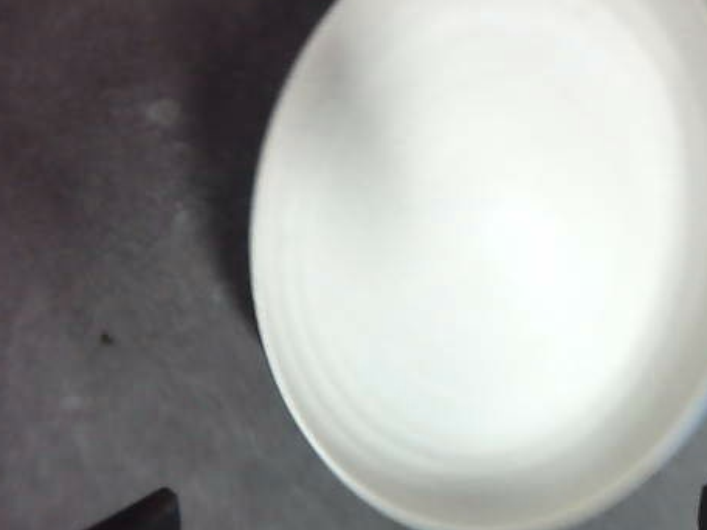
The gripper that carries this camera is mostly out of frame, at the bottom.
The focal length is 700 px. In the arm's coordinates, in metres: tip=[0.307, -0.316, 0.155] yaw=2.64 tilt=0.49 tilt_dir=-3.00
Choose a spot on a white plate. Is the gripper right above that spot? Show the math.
White plate: pixel (509, 217)
Spot straight below the gripper: (312, 408)
Gap right in the image ≈ 0.075 m
Gap up in the image ≈ 0.063 m
Image right, in the arm's axes = (cos(yaw), sin(yaw)) = (cos(2.64), sin(2.64)) = (-0.877, 0.481)
Image up, in the arm's axes = (-sin(yaw), cos(yaw)) = (-0.481, -0.877)
Move = gap right * image right + gap up * image up = 0.075 * (-0.877, 0.481) + 0.063 * (-0.481, -0.877) = (-0.096, -0.019) m
New position = tip + move = (0.307, -0.316) + (-0.096, -0.019) = (0.211, -0.335) m
Length of the move = sqrt((-0.096)^2 + (-0.019)^2) = 0.098 m
Lined up (within 0.02 m)? 0.098 >= 0.02, so no
